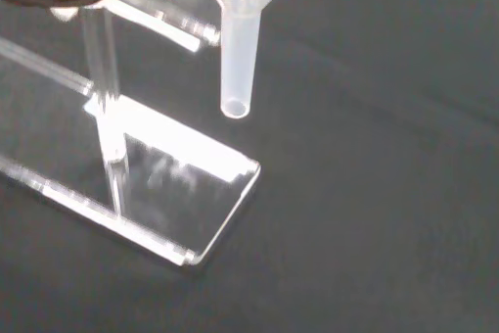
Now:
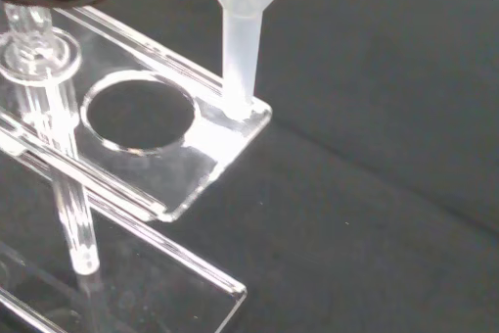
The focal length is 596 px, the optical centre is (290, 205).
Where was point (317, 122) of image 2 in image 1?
[310, 28]
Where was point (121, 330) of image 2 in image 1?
[152, 206]
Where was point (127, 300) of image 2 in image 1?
[154, 182]
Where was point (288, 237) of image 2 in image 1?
[292, 127]
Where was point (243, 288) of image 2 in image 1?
[257, 166]
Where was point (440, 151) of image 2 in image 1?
[425, 49]
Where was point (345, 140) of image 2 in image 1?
[337, 43]
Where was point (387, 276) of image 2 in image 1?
[384, 156]
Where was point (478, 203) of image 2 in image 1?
[462, 92]
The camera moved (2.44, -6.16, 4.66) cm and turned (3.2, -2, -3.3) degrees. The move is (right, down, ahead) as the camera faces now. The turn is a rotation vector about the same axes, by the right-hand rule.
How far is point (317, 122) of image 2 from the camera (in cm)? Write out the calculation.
Match in image 1: (310, 28)
Lens distortion: small
Corrected for the turn = (310, 28) rotated by (-3.2, 2, 3.3) degrees = (339, 65)
Disparity in y = 65 - 122 = -57 px
Pixels from centre = 65 - 205 = -140 px
Depth = (focal length * move down - pixels from centre * move ahead) / disparity = (596 * (-6.16) - (-140) * 4.66) / (-57) = (-3671.36 - (-652.4)) / (-57) = -3018.96 / (-57) = 53.0 cm
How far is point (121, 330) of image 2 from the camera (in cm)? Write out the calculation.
Match in image 1: (152, 206)
Lens distortion: small
Corrected for the turn = (152, 206) rotated by (-3.2, 2, 3.3) degrees = (173, 232)
Disparity in y = 232 - 330 = -98 px
Pixels from centre = 232 - 205 = 27 px
Depth = (focal length * move down - pixels from centre * move ahead) / disparity = (596 * (-6.16) - 27 * 4.66) / (-98) = (-3671.36 - 125.82) / (-98) = -3797.18 / (-98) = 38.7 cm
